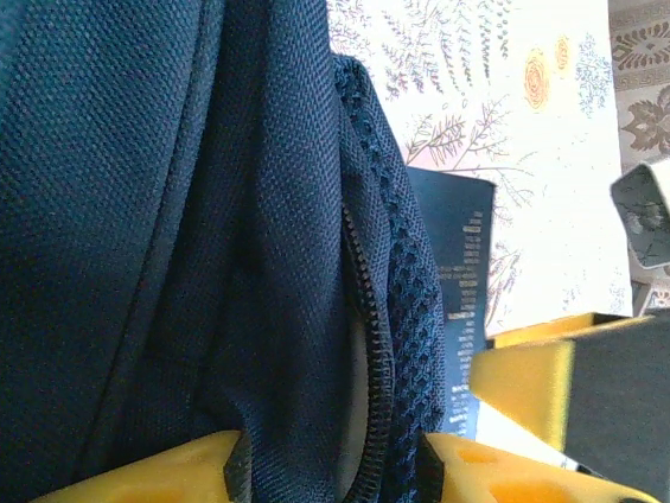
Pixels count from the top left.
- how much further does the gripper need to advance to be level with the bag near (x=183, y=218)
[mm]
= 6
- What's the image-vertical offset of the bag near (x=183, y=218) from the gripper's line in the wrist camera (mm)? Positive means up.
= 48
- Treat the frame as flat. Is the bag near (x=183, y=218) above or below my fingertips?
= above
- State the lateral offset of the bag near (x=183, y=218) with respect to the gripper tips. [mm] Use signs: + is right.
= -26
